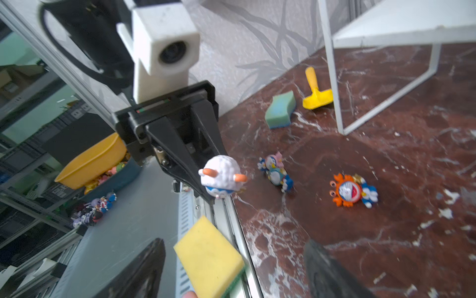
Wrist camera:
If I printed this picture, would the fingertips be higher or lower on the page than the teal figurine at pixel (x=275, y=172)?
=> lower
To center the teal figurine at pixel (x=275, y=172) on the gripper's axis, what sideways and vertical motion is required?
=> 8.0 cm to the right; 8.0 cm down
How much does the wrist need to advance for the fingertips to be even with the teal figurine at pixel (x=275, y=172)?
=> approximately 18.6 cm
